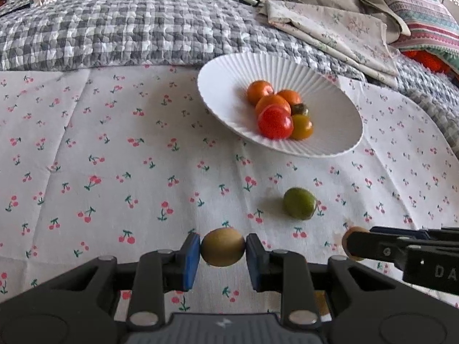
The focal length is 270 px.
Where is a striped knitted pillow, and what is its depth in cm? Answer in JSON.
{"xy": [414, 10], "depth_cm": 48.9}
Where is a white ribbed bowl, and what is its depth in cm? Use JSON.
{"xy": [225, 77], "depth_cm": 33.4}
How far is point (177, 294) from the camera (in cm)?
18.4
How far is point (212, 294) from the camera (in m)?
0.188
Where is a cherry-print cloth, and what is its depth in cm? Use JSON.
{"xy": [62, 170], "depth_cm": 23.5}
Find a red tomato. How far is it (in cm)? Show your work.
Location: (276, 124)
Opposite edges: (272, 104), (277, 139)
Size in the image = sqrt((277 - 272)^2 + (139 - 104)^2) = 35 px
Real size: about 3.5 cm
Depth = focal length * real size / size in the image = 270 * 3.5 / 35 = 27.0 cm
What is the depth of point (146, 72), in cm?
35.7
